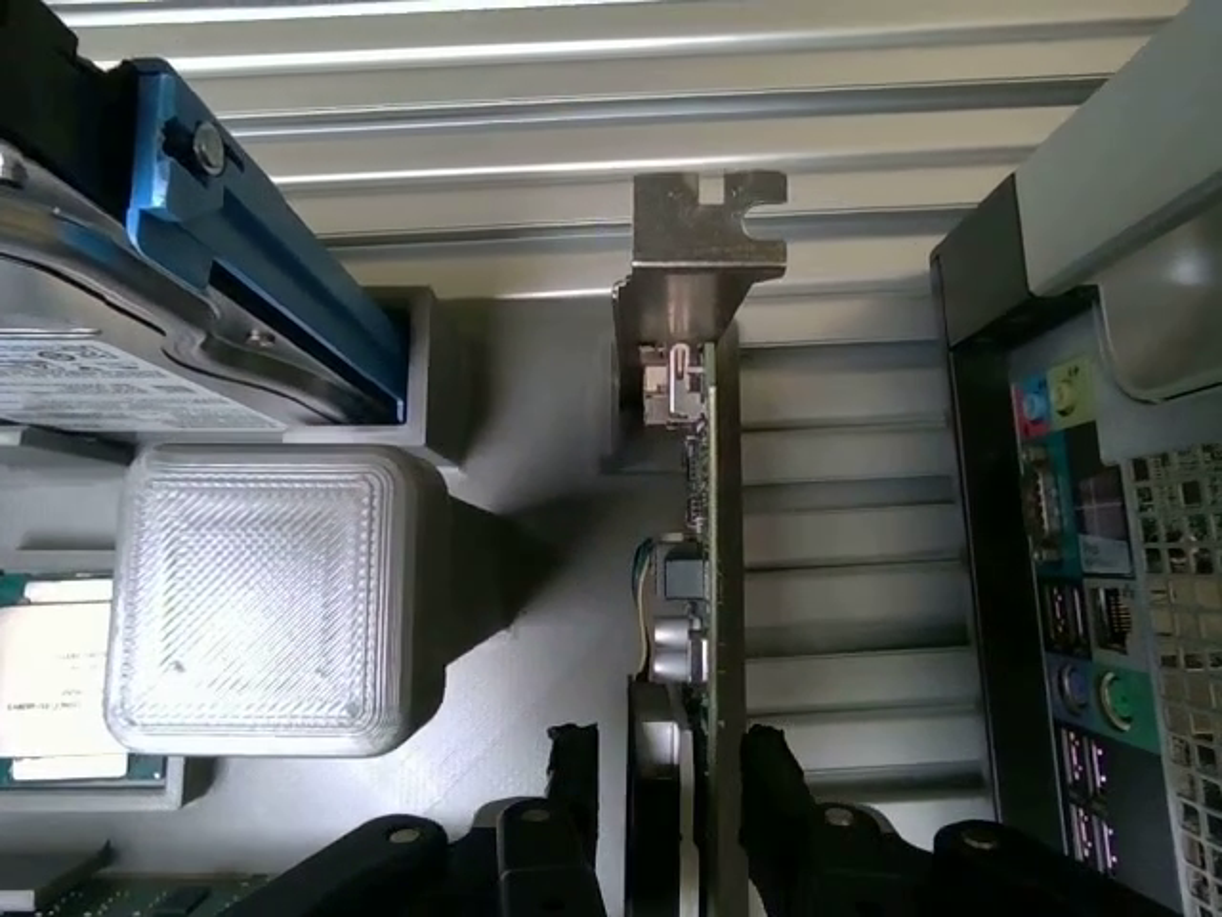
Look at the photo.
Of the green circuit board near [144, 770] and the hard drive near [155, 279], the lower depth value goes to the hard drive.
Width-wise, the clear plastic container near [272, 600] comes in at 2.8 cm.
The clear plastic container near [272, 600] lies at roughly 6.6 cm from the camera.
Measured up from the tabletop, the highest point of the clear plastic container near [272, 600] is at 14.3 cm.
